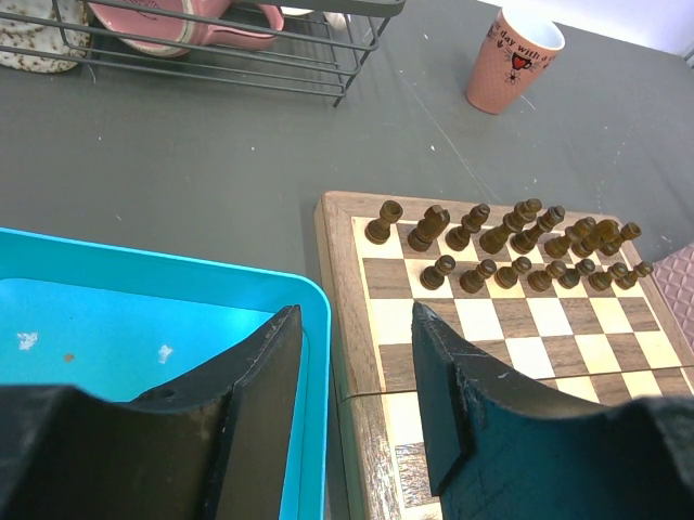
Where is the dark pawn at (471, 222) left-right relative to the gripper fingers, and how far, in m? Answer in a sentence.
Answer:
The lateral shift required before the jaws line up with the dark pawn at (471, 222) is 0.078 m to the right.
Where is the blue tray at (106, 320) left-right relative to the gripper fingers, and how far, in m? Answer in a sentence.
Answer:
The lateral shift required before the jaws line up with the blue tray at (106, 320) is 0.138 m to the left.
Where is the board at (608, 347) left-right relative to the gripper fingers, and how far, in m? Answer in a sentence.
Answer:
The lateral shift required before the jaws line up with the board at (608, 347) is 0.187 m to the right.
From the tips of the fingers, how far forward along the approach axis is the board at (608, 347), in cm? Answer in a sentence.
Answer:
Along the gripper's pointing direction, the board at (608, 347) lies ahead of the fingertips by 7.1 cm.
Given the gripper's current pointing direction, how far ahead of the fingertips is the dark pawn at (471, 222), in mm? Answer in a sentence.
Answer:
The remaining forward travel before the fingers are even with the dark pawn at (471, 222) is 124 mm.
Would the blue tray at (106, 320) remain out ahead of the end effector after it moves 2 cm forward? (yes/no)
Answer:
Yes.
